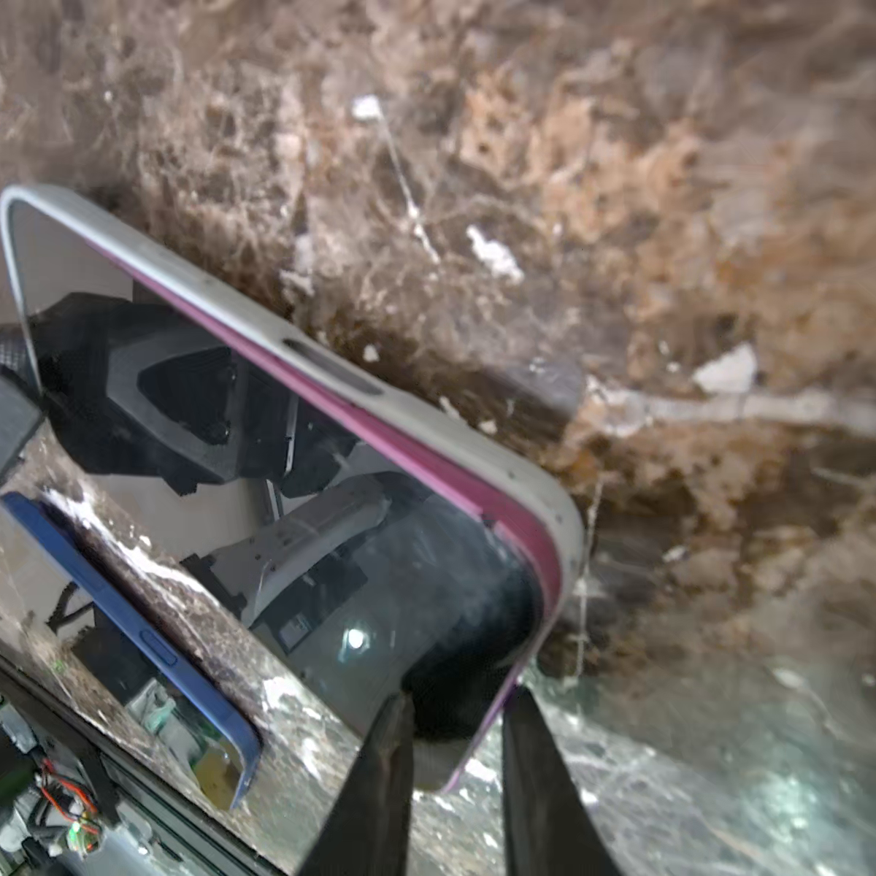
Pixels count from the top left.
Input: The blue-edged phone at (237, 734): how do the jaws need to move on all three axes to get there? Roughly is fine.
Output: Left 8cm; down 8cm; forward 5cm
